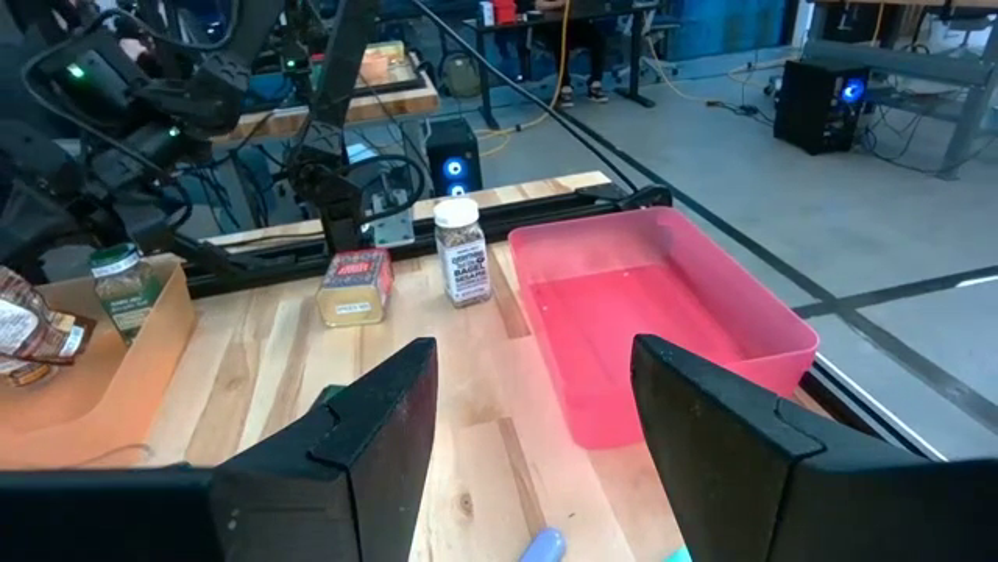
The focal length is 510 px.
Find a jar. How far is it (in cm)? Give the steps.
Pixel: (462, 250)
Endpoints: (452, 198), (472, 302)
Size in the image = √((472 - 452)² + (302 - 198)²) = 106 px
Real size ≈ 11.6 cm
Depth = focal length × real size / size in the image = 510 × 11.6 / 106 = 55.8 cm
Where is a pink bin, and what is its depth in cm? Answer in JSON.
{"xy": [626, 273], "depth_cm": 60.3}
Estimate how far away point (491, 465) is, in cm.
38.4
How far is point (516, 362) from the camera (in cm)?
48.1
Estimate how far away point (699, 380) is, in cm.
8.6
